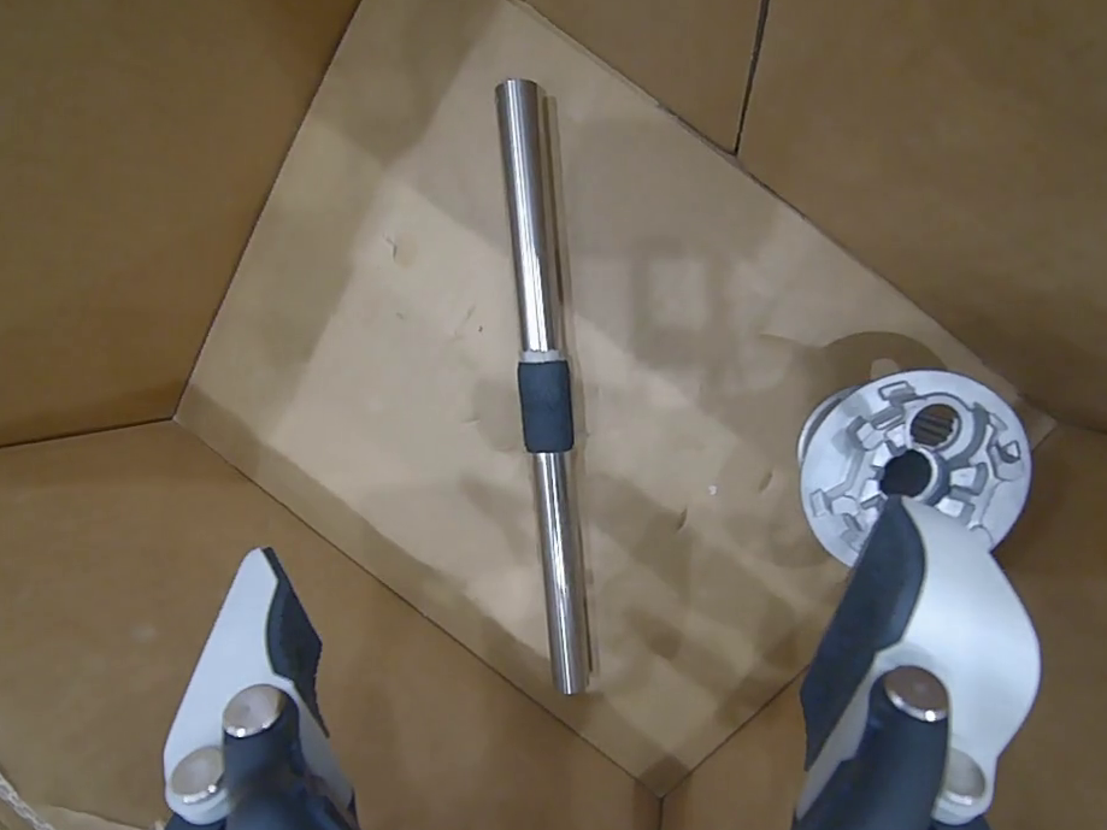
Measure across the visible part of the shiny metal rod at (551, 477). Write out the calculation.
Real span ≈ 22.6 cm
Edge pixels: (519, 80), (569, 693)
Span in pixels = √((569 - 519)² + (693 - 80)²) = 615 px
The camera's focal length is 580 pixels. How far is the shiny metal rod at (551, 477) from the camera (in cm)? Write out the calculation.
Depth = focal length × real span / span in pixels = 580 × 22.6 / 615 = 21.3 cm
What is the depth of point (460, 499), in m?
0.241
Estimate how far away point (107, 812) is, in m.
0.141
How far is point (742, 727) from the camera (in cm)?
24.0
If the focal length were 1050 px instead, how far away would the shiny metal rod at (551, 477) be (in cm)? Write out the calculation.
Depth = focal length × real span / span in pixels = 1050 × 22.6 / 615 = 38.6 cm
